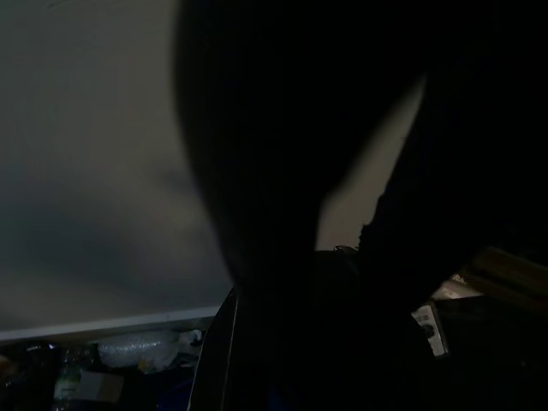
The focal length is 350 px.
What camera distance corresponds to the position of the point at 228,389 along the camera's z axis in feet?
0.201

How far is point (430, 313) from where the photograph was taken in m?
0.444

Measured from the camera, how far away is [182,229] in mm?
246

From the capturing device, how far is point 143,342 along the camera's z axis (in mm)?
382

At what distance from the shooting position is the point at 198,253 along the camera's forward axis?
0.903ft

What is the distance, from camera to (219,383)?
0.062 m

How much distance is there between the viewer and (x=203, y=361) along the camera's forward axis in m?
0.067

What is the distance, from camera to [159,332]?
38.4cm
